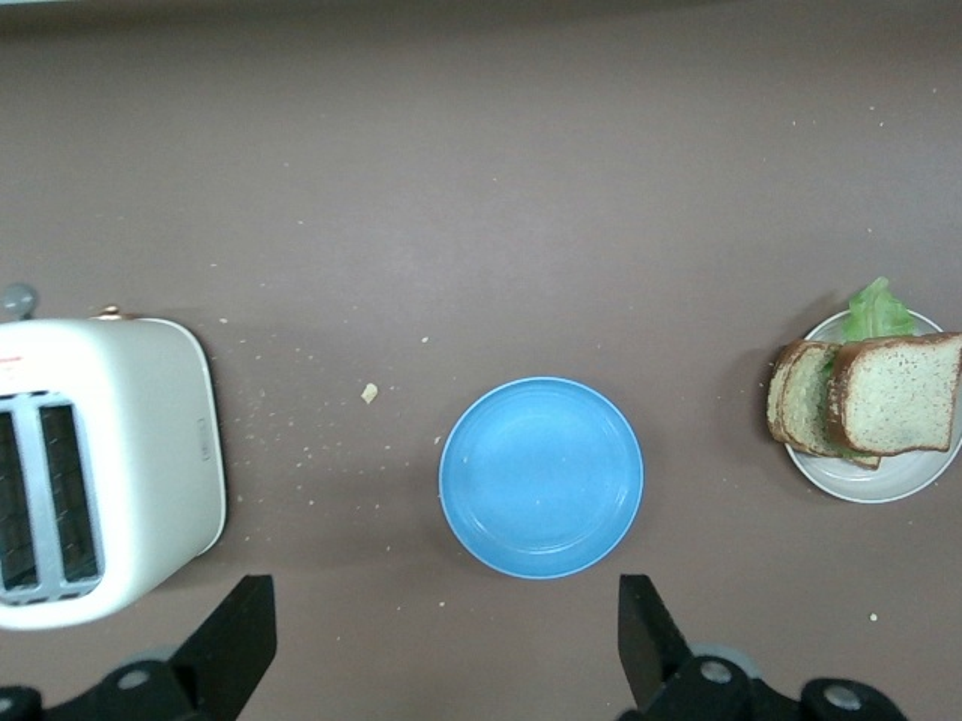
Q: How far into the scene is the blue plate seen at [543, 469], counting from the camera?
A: 58.3 cm
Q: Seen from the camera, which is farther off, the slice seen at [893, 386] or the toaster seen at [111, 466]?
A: the slice
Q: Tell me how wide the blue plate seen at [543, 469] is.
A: 20.0 cm
